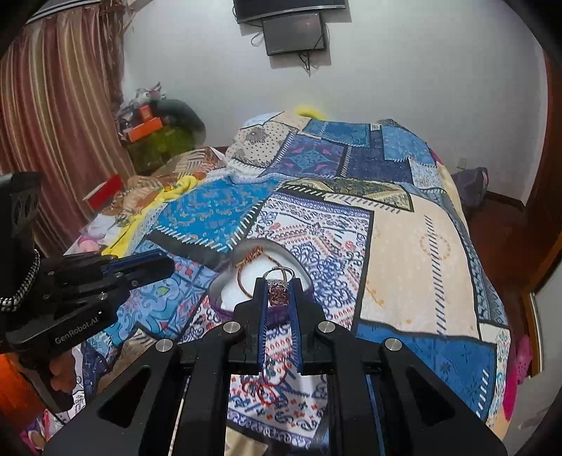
Now determine: pixel (154, 155) or pixel (169, 273), which is farther from the camera? Answer: Pixel (154, 155).
Guess how far pixel (246, 286) is from the lens. Roughly is fine. Answer: Around 215 mm.
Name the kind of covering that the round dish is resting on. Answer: A patchwork bedspread
Are the camera and the point at (219, 306) separated by more than 310 mm? Answer: No.
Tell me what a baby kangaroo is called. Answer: A baby kangaroo is called a joey.
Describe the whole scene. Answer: A black gripper reaches over a bed covered with a patchwork spread of blue, cream and floral patches. A round dish with a pale inside holds a beaded loop and a metal ring near the gripper. Behind the bed are a plain pale wall and a striped brown curtain on the left.
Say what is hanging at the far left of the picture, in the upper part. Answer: A brown striped curtain
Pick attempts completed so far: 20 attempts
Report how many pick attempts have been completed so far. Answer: 20 attempts
